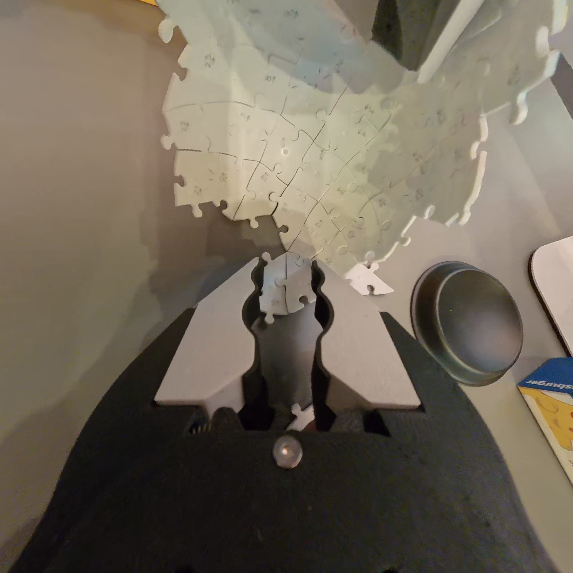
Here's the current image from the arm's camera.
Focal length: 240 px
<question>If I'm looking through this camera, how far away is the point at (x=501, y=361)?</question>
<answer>That's 16.4 centimetres.</answer>
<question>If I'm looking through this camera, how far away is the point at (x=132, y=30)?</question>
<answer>That's 17.3 centimetres.</answer>
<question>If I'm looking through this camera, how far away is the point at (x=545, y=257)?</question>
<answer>That's 21.0 centimetres.</answer>
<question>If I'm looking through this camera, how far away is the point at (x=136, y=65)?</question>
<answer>That's 16.8 centimetres.</answer>
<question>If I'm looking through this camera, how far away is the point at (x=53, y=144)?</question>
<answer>That's 14.3 centimetres.</answer>
